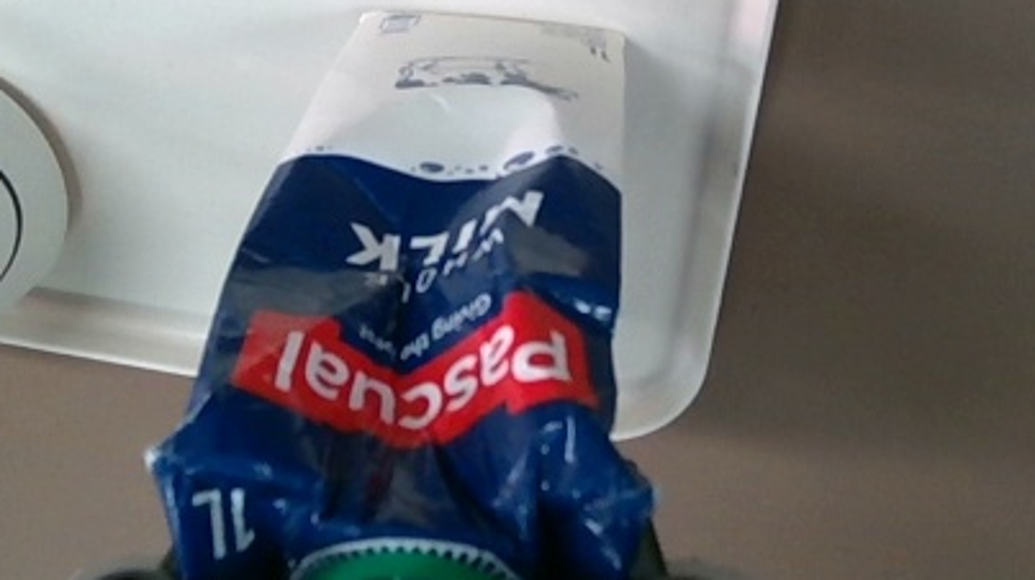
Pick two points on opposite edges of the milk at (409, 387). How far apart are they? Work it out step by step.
True span: about 5.1 cm
Edges: (196, 387), (615, 387)
Span in the image = 615 - 196 = 419 px
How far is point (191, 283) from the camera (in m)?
0.337
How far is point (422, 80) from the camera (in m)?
0.204
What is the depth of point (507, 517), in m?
0.110
